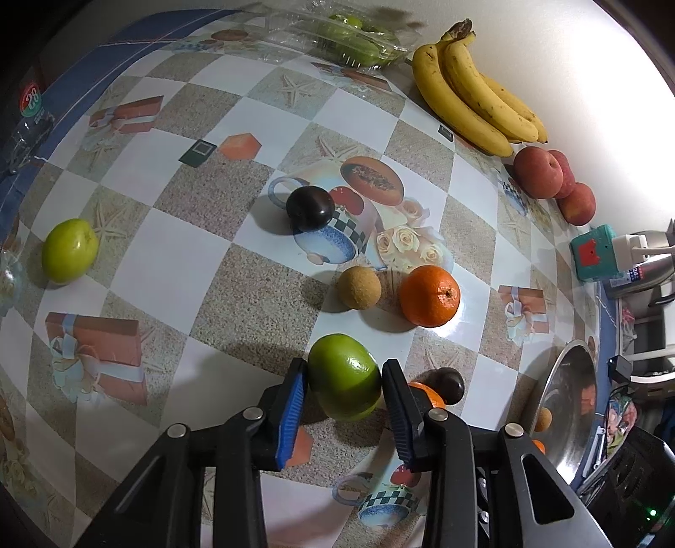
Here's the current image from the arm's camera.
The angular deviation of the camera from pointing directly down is 22°.
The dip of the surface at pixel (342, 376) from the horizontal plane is 19°.
